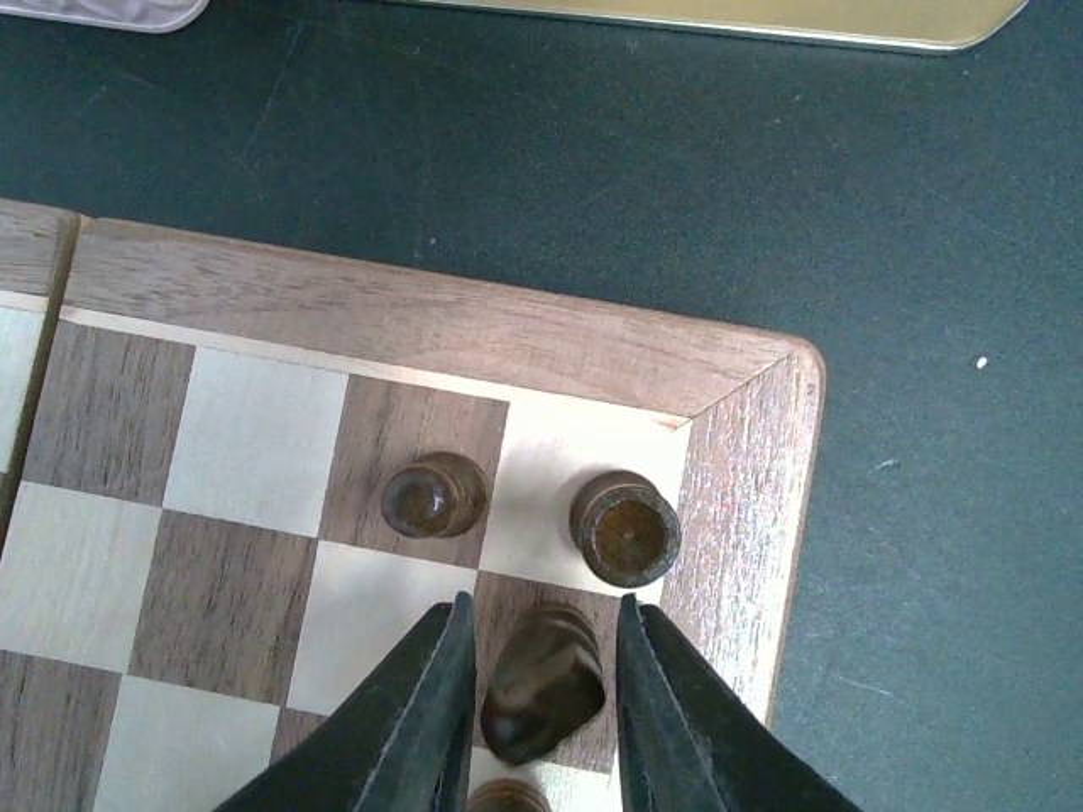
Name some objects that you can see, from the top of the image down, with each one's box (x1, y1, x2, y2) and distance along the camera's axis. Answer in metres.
1. wooden chessboard: [0, 222, 824, 812], 0.120 m
2. brown wooden chess piece: [381, 452, 489, 538], 0.094 m
3. brown wooden chess piece: [570, 470, 680, 589], 0.088 m
4. brown wooden chess piece: [481, 604, 606, 765], 0.091 m

